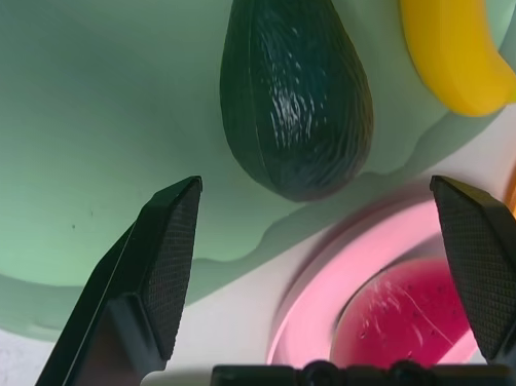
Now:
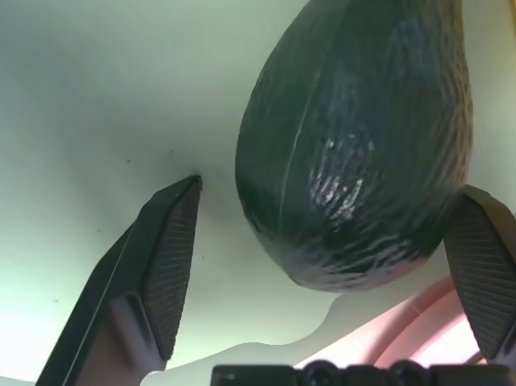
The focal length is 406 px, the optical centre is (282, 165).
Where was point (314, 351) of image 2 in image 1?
[254, 272]
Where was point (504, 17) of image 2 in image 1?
[394, 22]
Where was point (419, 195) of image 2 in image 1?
[327, 137]
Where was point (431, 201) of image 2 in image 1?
[334, 142]
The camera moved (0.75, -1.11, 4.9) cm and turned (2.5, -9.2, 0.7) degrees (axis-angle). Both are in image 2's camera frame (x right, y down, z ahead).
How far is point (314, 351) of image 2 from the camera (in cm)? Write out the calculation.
Same point in image 1: (254, 272)
Lens distortion: small
With the camera's turn undone = (254, 272) rotated by (-2.5, 9.2, -0.7) degrees = (321, 291)
Shift in y = 291 − 351 = -60 px
Pixels from centre = 291 − 165 = 126 px
Depth = (focal length × move down − pixels from centre × move ahead) / shift = (406 × (-1.11) − 126 × 4.9) / (-60) = (-450.66 − 617.4) / (-60) = -1068.06 / (-60) = 17.8 cm
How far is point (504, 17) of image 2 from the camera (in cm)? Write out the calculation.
Same point in image 1: (394, 22)
Lens distortion: small
With the camera's turn undone = (394, 22) rotated by (-2.5, 9.2, -0.7) degrees = (464, 32)
Shift in x = 464 − 504 = -40 px
Pixels from centre = 464 − 282 = 182 px
Depth = (focal length × move right − pixels from centre × move ahead) / shift = (406 × 0.75 − 182 × 4.9) / (-40) = (304.5 − 891.8) / (-40) = -587.3 / (-40) = 14.7 cm
